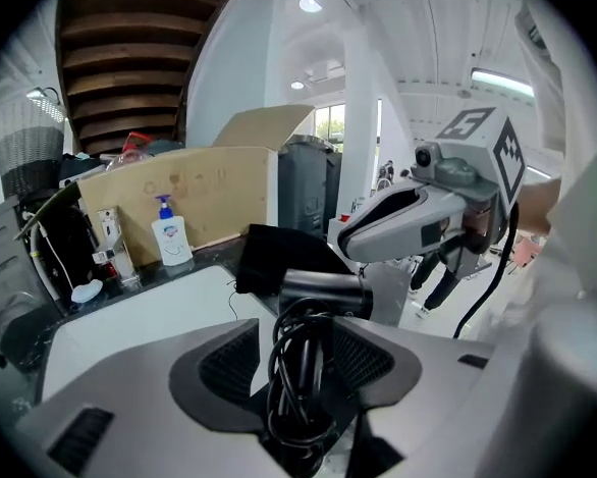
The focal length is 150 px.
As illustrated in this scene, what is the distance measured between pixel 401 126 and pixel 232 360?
5647 mm

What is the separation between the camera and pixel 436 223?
0.293 ft

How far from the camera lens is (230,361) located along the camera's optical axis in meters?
0.059

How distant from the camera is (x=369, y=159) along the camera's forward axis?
1.164 m

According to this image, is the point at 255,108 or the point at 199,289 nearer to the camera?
the point at 199,289

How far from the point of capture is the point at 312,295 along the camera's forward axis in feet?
0.568

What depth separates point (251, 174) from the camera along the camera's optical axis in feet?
1.463

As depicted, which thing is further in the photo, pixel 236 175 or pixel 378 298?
pixel 236 175

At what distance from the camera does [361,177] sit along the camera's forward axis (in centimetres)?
124.5

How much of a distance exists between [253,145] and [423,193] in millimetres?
611

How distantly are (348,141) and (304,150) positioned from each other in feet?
1.827

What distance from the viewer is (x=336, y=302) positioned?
0.166 metres

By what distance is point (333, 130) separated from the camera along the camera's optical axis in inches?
178.65

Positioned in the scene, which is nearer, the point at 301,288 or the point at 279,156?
the point at 301,288

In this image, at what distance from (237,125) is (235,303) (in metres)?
0.839

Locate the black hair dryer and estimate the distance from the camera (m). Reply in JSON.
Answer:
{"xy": [320, 291], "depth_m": 0.174}

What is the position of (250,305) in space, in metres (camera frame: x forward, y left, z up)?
(0.247, 0.084, -0.115)

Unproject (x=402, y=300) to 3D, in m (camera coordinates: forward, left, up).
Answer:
(0.241, -0.194, -0.112)
